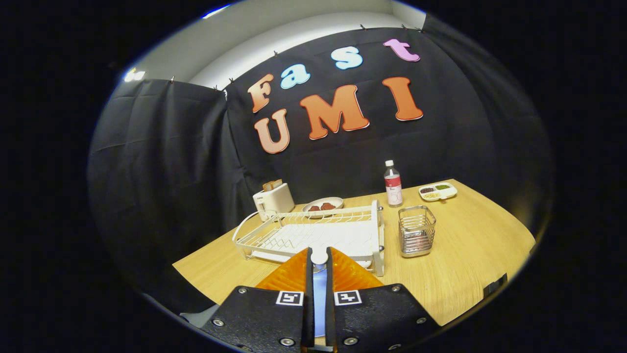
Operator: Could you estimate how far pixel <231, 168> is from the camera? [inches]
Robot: 42.1
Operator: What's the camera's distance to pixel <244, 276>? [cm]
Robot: 32.5
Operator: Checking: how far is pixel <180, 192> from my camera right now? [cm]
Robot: 72.6
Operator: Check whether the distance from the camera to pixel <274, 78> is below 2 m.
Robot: yes
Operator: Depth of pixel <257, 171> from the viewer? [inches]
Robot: 43.5
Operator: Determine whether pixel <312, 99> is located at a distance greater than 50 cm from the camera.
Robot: yes
